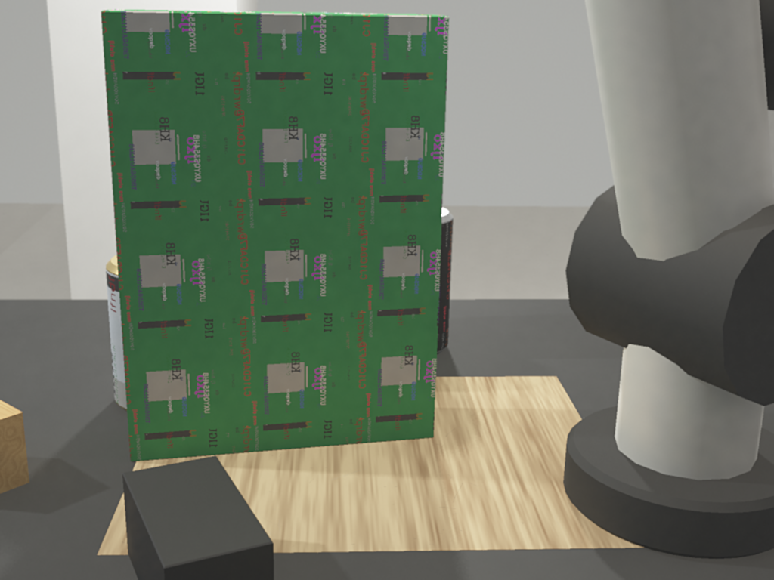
camera depth of the block at pixel (193,525) (centimeters):
45.5
the block at pixel (193,525)–the box at pixel (276,226) distance (centimeters):
20.8
depth of the box at pixel (276,226) (centimeters):
59.6
